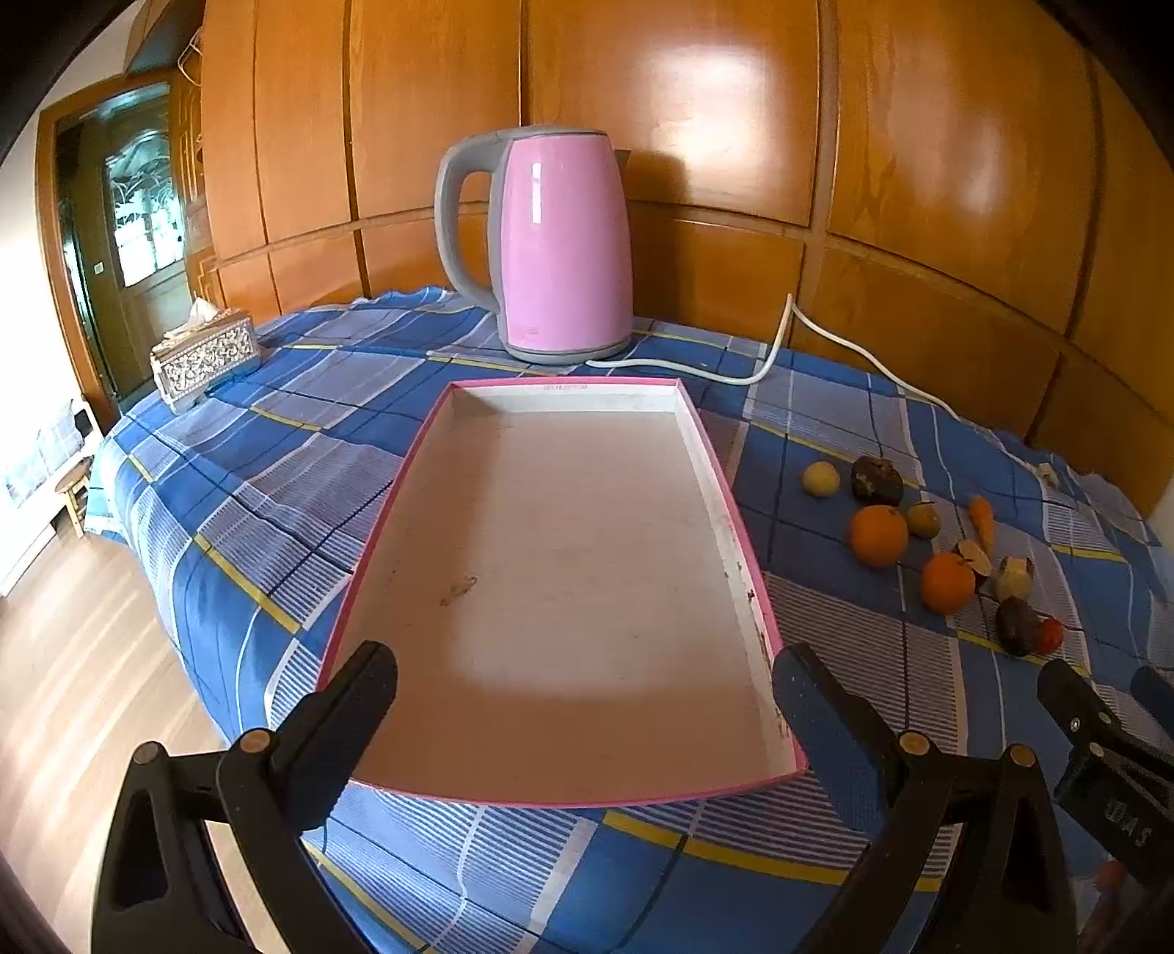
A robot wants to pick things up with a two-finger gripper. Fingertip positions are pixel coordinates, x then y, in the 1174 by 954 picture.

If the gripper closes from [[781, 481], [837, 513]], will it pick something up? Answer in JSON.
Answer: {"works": false, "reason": "misses"}

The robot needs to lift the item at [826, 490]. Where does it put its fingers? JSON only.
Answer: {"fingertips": [[789, 471], [847, 500]]}

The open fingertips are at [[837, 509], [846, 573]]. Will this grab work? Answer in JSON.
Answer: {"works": false, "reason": "slips"}

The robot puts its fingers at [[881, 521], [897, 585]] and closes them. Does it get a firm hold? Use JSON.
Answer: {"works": true}

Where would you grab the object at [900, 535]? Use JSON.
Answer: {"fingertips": [[823, 531], [914, 545]]}

